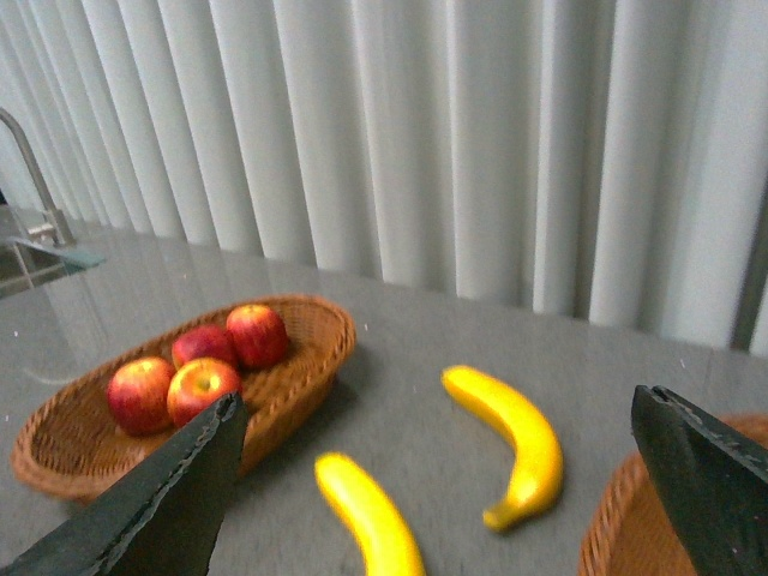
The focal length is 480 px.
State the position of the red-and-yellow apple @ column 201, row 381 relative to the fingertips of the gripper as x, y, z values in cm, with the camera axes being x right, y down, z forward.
[-17.3, 5.6, 32.9]
